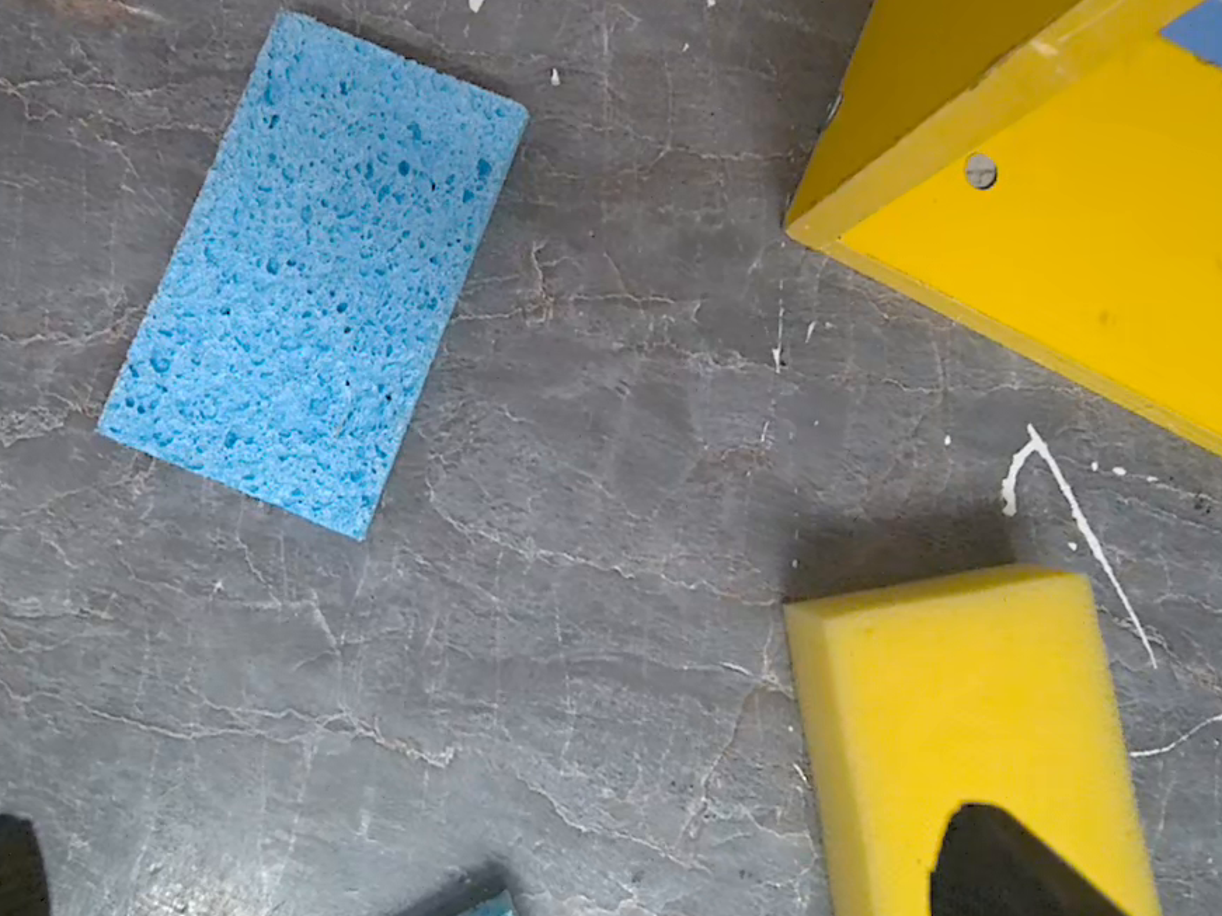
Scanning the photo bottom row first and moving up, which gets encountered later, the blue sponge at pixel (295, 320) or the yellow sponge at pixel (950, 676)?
the blue sponge

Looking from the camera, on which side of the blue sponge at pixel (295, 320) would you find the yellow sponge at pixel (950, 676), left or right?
right

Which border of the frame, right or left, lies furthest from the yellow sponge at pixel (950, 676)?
left

